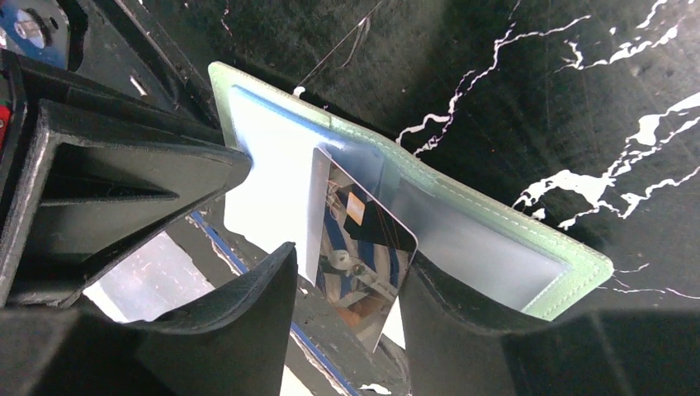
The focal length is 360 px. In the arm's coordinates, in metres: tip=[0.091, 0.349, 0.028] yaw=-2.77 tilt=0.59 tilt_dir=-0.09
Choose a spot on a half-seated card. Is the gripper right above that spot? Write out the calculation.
Half-seated card: pixel (363, 236)
Where the gripper would land: (346, 247)
Offset right in the picture: about 0.010 m
Offset up in the picture: about 0.014 m
Picture right, in the arm's axes = (cos(yaw), sin(yaw)) = (cos(-2.77), sin(-2.77)) = (-0.932, -0.363)
Picture up, in the arm's axes = (-sin(yaw), cos(yaw)) = (0.363, -0.932)
Move = offset right * picture right + offset up * picture up = 0.010 * (-0.932, -0.363) + 0.014 * (0.363, -0.932) = (-0.004, -0.017) m
Goal = tip + move = (0.091, 0.349) + (-0.004, -0.017) = (0.087, 0.332) m
Length of the move = sqrt((-0.004)^2 + (-0.017)^2) = 0.017 m
Lined up (within 0.02 m)? 0.017 < 0.02, so yes
